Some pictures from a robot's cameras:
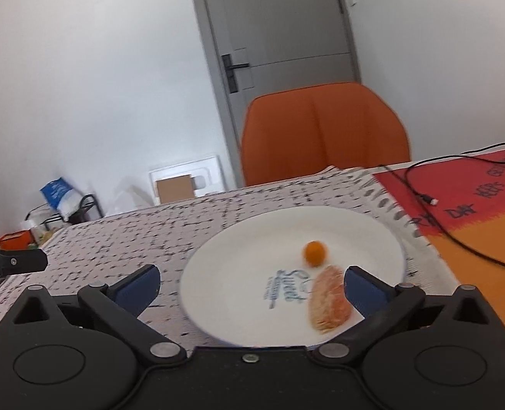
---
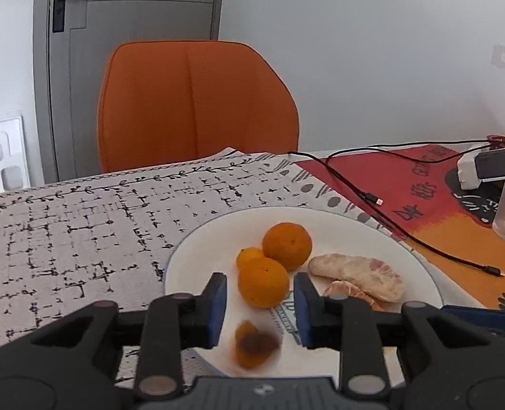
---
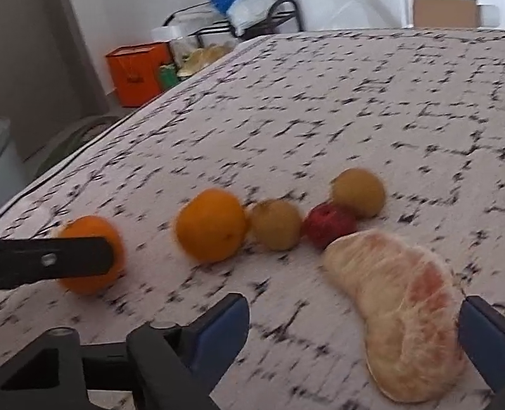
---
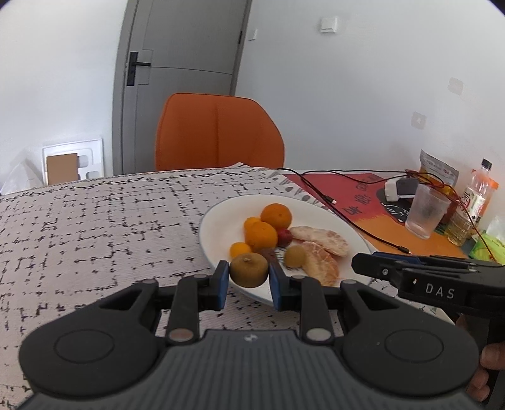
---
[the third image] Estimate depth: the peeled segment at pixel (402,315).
0.163 m
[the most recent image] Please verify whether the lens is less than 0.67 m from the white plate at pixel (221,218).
yes
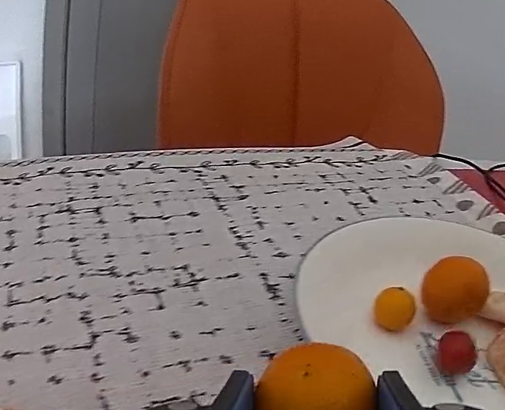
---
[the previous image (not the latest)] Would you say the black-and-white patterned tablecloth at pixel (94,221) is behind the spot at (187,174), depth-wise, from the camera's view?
no
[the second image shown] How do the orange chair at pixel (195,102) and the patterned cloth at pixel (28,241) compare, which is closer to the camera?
the patterned cloth
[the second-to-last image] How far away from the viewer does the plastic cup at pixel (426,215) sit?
0.398 m
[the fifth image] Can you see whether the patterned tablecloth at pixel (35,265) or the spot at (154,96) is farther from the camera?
the spot at (154,96)
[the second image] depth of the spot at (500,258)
0.367 m
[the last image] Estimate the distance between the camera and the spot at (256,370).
0.265 m
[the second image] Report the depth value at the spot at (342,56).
1.024 m
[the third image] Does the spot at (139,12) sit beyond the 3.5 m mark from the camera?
no
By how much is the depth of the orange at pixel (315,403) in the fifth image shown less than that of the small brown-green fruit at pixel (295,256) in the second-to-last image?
0.131 m
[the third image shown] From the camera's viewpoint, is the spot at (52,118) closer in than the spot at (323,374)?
no
